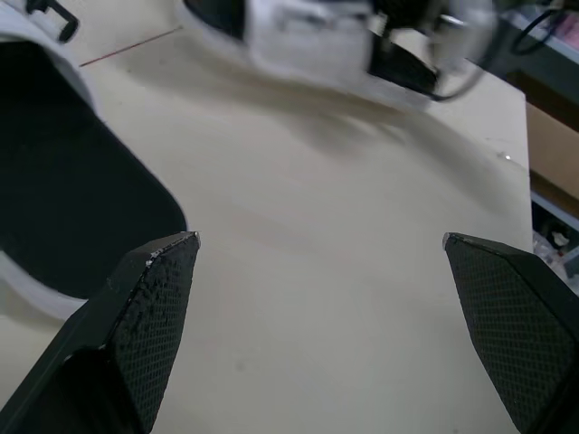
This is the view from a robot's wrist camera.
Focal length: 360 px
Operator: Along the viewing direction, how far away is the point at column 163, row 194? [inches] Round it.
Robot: Maybe 6 in.
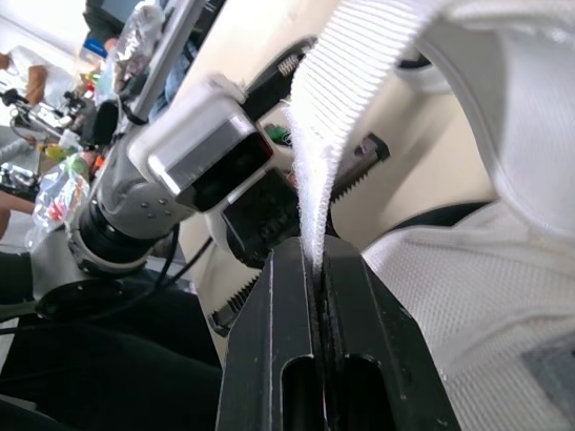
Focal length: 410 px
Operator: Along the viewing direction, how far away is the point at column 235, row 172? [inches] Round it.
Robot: Maybe 6 in.
